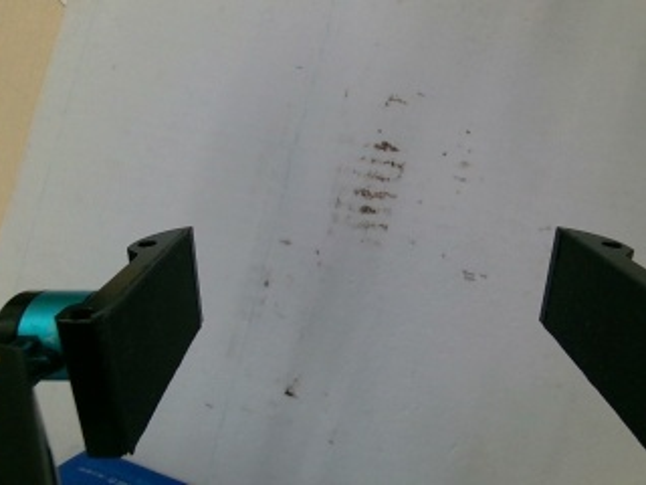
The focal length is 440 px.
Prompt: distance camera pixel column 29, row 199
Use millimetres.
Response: 333 mm

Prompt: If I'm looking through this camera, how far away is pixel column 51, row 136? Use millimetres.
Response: 333 mm

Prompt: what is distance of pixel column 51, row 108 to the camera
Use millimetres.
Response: 334 mm

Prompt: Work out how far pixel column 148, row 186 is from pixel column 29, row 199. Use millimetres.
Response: 95 mm

